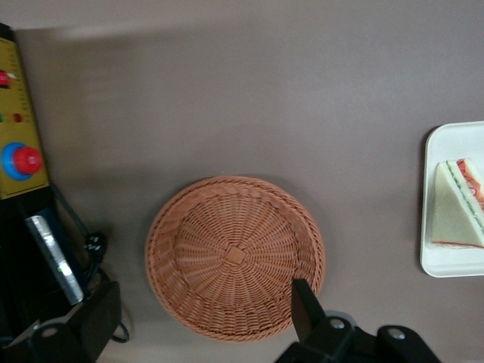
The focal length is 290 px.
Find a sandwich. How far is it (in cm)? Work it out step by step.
Pixel: (457, 222)
Endpoints: (457, 159), (457, 245)
Apparent size = 245 - 159 = 86 px
Real size ≈ 13.8 cm
Depth = focal length · real size / apparent size = 290 · 13.8 / 86 = 46.5 cm
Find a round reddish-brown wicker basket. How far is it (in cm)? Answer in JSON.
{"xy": [229, 243], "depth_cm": 51.1}
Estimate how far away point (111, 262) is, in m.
0.545
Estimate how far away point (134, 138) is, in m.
0.496
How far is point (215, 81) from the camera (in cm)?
47.1
